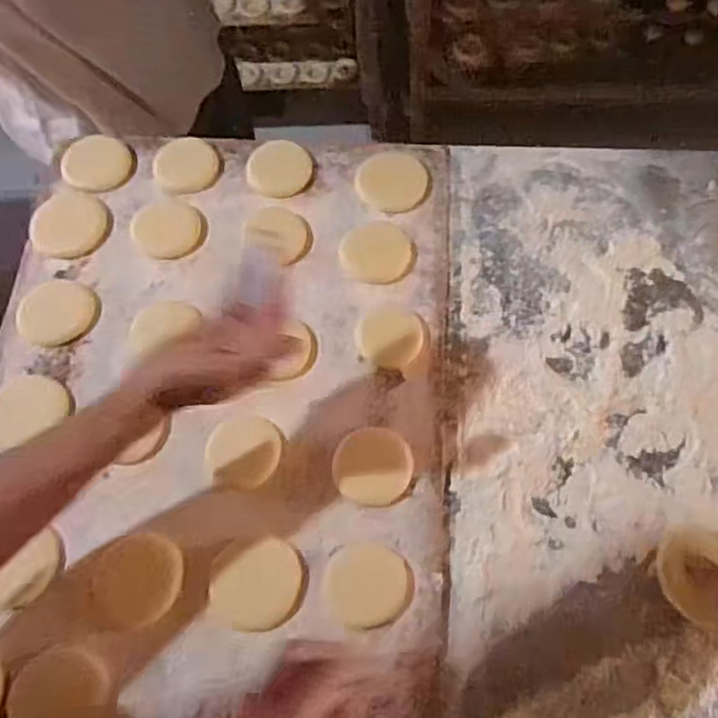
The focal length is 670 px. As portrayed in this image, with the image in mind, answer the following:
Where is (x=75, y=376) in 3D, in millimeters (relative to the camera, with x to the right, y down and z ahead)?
(-263, 17, 647)

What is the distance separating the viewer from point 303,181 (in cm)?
71.8

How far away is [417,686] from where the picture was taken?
51.4cm

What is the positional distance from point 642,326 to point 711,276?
0.095 meters

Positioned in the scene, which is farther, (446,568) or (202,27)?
(202,27)

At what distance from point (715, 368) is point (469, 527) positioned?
0.279 meters

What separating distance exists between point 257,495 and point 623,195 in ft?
1.570

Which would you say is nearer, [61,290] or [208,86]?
[61,290]

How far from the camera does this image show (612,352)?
2.048 ft

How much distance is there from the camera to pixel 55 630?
0.550 metres

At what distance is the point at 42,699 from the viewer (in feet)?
1.758

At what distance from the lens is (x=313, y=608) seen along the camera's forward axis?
1.790 ft

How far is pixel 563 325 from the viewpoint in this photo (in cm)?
63.9

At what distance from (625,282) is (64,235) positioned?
0.568 meters

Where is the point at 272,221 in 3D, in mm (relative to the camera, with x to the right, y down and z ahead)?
(-88, -142, 699)

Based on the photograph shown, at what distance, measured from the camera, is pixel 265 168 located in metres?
0.726

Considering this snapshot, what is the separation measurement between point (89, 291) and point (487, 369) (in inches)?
15.56

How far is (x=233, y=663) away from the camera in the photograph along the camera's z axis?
0.534 m

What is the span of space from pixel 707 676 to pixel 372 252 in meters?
0.470

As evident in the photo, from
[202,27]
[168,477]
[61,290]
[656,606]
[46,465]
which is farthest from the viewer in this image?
[202,27]

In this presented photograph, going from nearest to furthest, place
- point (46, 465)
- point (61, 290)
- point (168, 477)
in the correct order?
point (46, 465)
point (168, 477)
point (61, 290)

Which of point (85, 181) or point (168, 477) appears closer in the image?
point (168, 477)

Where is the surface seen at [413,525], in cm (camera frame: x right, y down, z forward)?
(4.8, 14.2, 56.9)
